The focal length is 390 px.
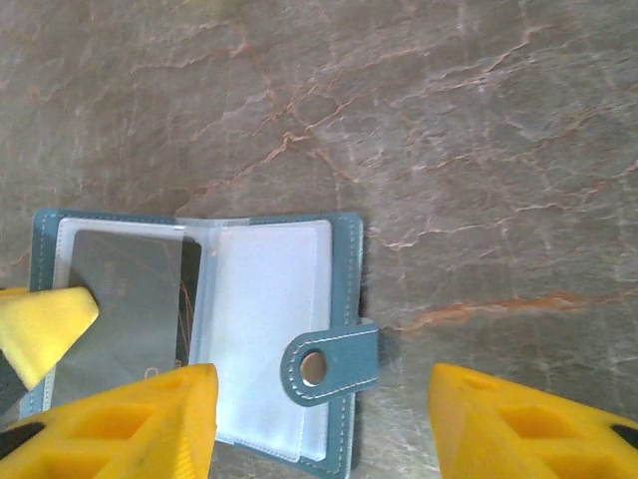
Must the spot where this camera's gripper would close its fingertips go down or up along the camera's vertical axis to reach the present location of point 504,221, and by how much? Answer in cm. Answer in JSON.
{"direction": "up", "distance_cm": 4.0}

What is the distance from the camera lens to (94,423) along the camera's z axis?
0.069 metres

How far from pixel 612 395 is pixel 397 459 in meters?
0.073

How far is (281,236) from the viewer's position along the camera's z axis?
17.0 centimetres

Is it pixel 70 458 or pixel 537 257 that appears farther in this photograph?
pixel 537 257

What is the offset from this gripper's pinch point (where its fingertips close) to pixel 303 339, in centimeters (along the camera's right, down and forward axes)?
(-0.6, -0.3, 2.6)

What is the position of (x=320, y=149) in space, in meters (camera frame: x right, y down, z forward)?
(-0.001, -0.039, 0.176)

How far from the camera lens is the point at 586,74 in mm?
129

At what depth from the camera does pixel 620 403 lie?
113mm

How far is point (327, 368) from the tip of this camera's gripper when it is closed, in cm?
3.0

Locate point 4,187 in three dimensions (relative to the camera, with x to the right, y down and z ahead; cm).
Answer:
(-26.6, -4.1, 32.2)

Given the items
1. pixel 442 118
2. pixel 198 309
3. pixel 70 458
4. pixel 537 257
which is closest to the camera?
pixel 70 458

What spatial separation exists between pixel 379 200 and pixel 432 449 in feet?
0.308

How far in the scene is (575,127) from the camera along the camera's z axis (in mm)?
128

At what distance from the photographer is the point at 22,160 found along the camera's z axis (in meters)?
0.313

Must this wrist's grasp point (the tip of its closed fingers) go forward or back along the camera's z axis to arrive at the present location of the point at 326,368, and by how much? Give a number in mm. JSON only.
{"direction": "forward", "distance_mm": 30}

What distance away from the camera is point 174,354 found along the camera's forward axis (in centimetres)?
18.1

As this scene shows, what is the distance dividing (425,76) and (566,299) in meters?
0.098

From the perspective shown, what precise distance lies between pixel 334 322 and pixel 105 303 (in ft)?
0.347

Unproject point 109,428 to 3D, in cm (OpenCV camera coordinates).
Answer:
(-4.0, 3.6, 7.2)

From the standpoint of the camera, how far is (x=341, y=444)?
14.5cm

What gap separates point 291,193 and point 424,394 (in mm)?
101

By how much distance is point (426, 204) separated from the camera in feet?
0.490

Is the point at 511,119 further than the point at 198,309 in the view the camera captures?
No

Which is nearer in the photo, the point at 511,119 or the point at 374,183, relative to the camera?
the point at 511,119

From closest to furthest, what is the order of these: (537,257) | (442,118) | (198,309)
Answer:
(537,257)
(442,118)
(198,309)

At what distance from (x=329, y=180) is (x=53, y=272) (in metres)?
0.129
